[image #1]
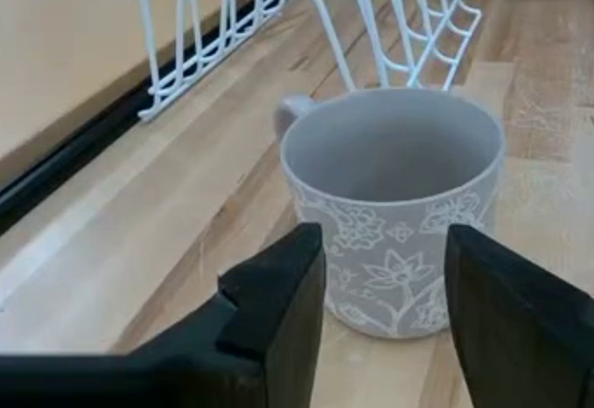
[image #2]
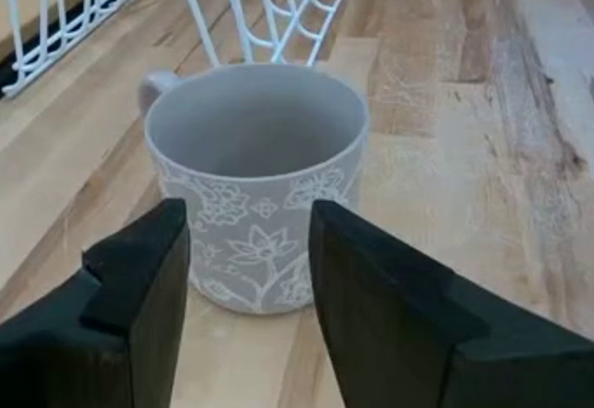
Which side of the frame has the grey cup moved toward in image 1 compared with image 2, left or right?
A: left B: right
B
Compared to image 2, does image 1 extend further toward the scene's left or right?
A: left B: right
A
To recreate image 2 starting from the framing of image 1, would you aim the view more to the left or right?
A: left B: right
B
